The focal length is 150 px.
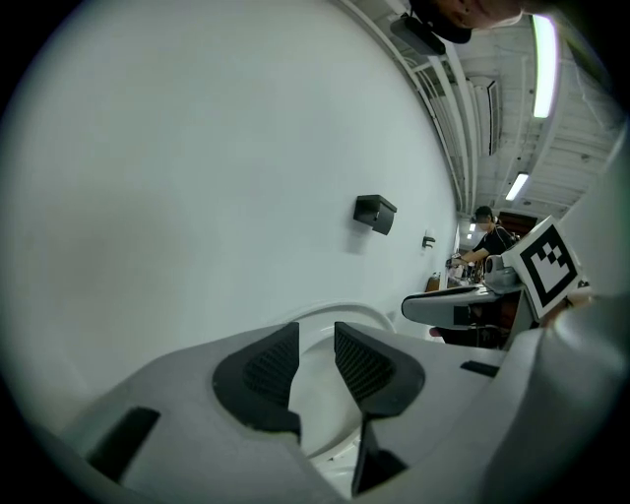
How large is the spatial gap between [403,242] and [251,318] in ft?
3.29

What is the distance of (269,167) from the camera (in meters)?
0.35

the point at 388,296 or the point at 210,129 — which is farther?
the point at 388,296

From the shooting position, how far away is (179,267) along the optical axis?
0.27m

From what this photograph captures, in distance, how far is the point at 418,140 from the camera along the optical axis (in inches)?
36.49

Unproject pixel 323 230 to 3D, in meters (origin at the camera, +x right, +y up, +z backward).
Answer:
(0.030, 0.069, -0.501)

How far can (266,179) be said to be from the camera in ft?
1.16

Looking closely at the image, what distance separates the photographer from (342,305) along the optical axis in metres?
0.18

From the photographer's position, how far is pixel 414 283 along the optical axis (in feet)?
4.46

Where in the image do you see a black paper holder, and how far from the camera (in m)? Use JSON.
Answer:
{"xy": [374, 212], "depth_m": 0.522}

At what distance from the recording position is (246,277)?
0.37 metres

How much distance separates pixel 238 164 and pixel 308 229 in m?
0.27

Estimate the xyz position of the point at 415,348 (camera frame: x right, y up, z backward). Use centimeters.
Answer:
(5.5, -5.3, -6.2)

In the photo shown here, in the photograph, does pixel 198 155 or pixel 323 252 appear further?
pixel 323 252

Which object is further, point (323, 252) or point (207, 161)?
point (323, 252)

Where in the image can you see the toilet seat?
(346,317)

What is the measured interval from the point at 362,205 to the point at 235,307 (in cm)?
55.8

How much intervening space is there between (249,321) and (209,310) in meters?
0.12

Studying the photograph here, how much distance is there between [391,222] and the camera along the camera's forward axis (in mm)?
580
